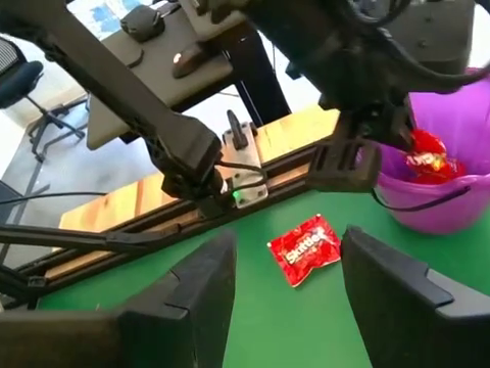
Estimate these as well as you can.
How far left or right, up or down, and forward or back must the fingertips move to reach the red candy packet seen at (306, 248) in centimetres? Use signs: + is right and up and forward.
[4.7, -17.1, 27.2]
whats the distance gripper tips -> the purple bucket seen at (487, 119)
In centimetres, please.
34.0
